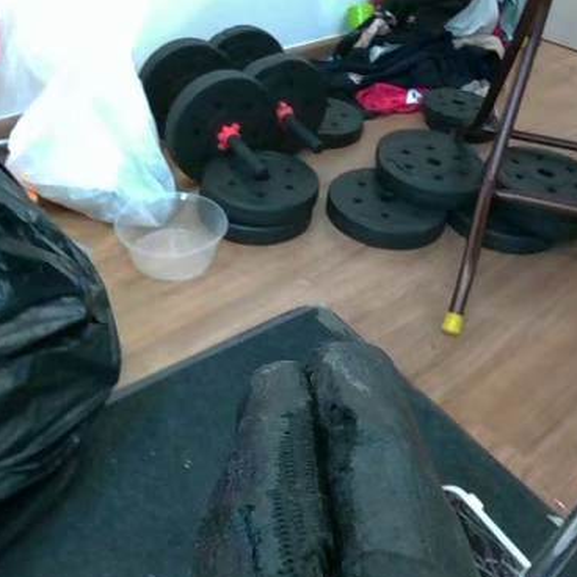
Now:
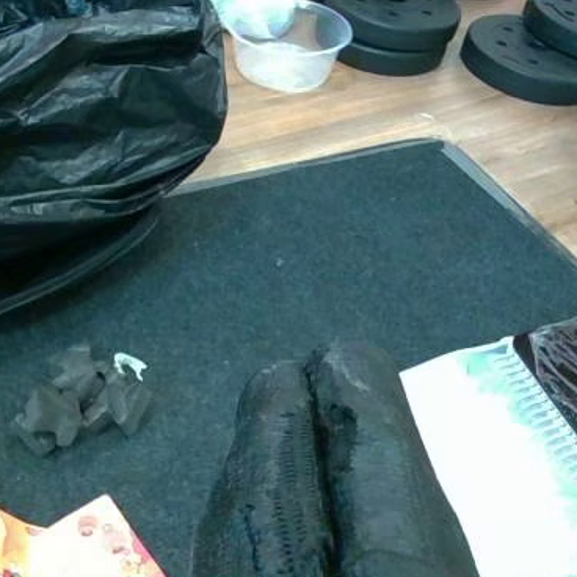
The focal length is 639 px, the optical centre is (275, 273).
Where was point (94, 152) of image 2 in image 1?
[13, 425]
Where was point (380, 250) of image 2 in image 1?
hidden
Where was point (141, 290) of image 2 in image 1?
[69, 519]
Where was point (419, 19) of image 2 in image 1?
[283, 195]
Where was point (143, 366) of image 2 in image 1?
out of view
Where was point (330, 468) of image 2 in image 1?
on the gripper
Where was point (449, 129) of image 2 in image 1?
[322, 293]
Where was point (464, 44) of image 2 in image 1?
[327, 203]
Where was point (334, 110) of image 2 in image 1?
[221, 291]
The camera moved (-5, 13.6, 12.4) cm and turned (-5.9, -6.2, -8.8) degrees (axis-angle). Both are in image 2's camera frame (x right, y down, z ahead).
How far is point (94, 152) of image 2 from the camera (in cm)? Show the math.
Match in image 1: (13, 425)
Lens distortion: small
Without the rotation = (13, 425) rotated by (5.9, 6.2, 8.8) degrees = (80, 318)
Parallax in y = 318 - 152 = 166 px
Pixels from centre = 318 - 273 = 45 px
Depth = (focal length * move down - pixels from centre * move ahead) / parallax = (639 * 13.6 - 45 * 12.4) / 166 = (8690.4 - 558) / 166 = 8132.4 / 166 = 49.0 cm
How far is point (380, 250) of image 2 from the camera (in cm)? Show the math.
Match in image 1: hidden, so can't triangulate
Estimated depth: about 63.5 cm
